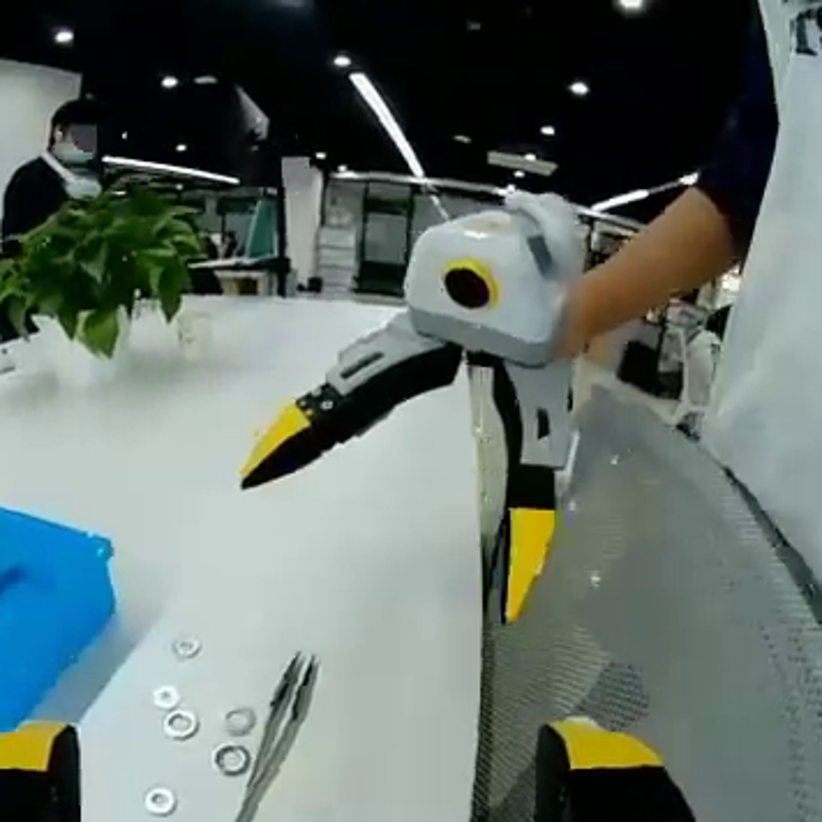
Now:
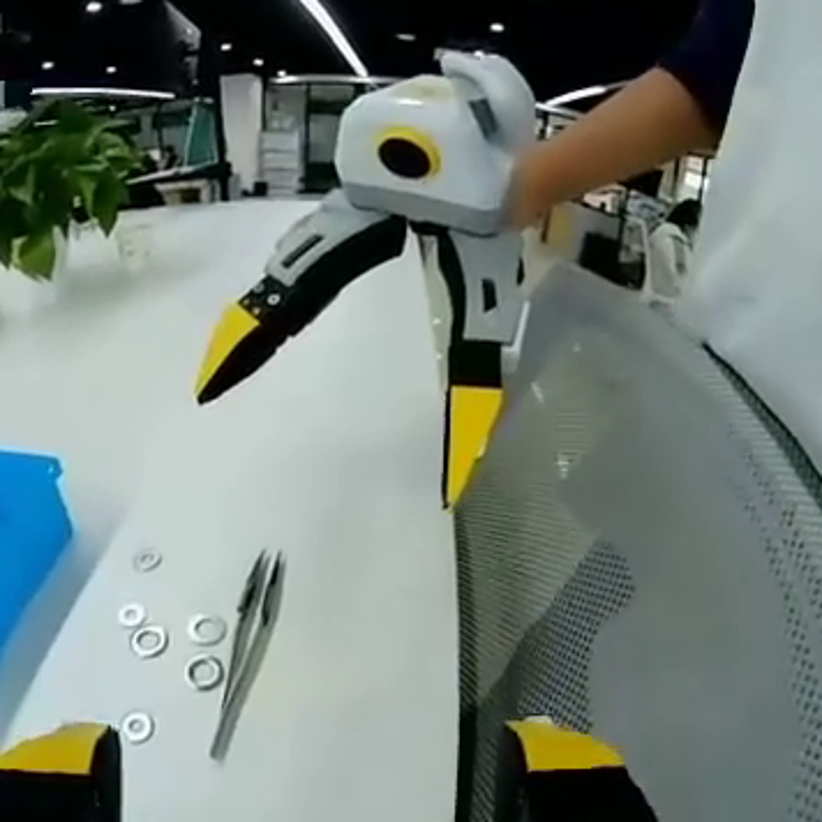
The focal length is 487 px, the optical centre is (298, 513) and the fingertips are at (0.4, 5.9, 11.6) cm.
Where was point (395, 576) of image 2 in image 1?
[421, 685]
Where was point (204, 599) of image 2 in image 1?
[238, 690]
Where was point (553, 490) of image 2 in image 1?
[575, 608]
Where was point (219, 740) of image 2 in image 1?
out of view
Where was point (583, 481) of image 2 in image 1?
[604, 598]
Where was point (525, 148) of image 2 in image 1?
[575, 281]
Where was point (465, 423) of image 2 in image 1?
[524, 542]
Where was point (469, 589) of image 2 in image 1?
[490, 706]
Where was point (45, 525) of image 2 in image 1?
[89, 599]
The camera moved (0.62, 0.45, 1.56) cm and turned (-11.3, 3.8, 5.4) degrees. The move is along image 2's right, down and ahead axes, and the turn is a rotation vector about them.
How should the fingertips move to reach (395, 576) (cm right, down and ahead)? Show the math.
Match in image 1: (421, 685)
Lens distortion: small
With the camera's turn undone = (421, 685) rotated by (11.3, -3.8, -5.4) degrees = (393, 571)
Shift in y = 571 - 576 = -5 px, too small to triangulate
Depth ≈ 26.5 cm
Right of the camera = (x - centre x) * depth / focal length = (395 - 298) * 26.5 / 487 = 5.3 cm
Down from the camera = (y - centre y) * depth / focal length = (576 - 513) * 26.5 / 487 = 3.4 cm
Offset = (right, down, depth) - fingertips = (5.3, 3.4, 26.5) - (0.4, 5.9, 11.6) = (4.9, -2.5, 14.9) cm
Is that point where the fingertips would close? no
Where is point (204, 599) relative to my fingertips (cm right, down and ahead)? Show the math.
Match in image 1: (238, 690)
Lens distortion: small
With the camera's turn undone = (238, 690) rotated by (11.3, -3.8, -5.4) degrees = (221, 595)
Shift in x = 221 - 204 = 17 px
Pixels from centre = 221 - 298 = -77 px
Depth = (focal length * move right - pixels from centre * move ahead) / shift = (487 * 0.62 - (-77) * 1.56) / 17 = (301.94 - (-120.12)) / 17 = 422.06 / 17 = 24.8 cm
Right of the camera = (x - centre x) * depth / focal length = (204 - 298) * 24.8 / 487 = -4.8 cm
Down from the camera = (y - centre y) * depth / focal length = (599 - 513) * 24.8 / 487 = 4.4 cm
Offset = (right, down, depth) - fingertips = (-4.8, 4.4, 24.8) - (0.4, 5.9, 11.6) = (-5.2, -1.5, 13.2) cm
Is that point where the fingertips would close? no
